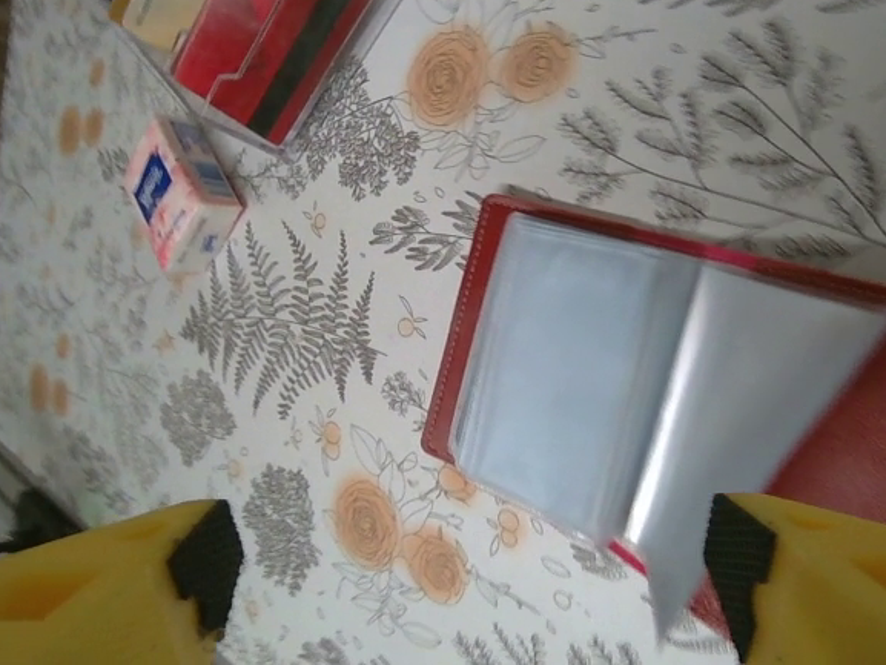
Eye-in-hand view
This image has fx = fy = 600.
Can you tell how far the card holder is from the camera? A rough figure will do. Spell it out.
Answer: Nineteen centimetres.
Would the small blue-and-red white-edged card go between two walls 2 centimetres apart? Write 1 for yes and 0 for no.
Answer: 0
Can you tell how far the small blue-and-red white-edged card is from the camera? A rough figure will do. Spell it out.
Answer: Thirty-one centimetres.
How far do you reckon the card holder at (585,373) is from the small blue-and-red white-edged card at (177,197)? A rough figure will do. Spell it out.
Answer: Twenty-three centimetres.
